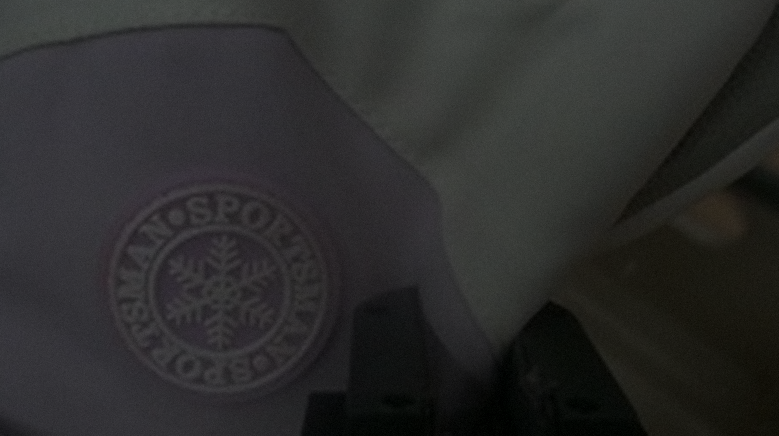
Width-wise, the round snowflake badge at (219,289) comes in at 1.0 inches.
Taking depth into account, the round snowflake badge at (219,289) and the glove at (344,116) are 1.0 inches apart.
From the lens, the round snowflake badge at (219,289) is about 3.5 inches away.
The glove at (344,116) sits 3.5 inches from the camera.
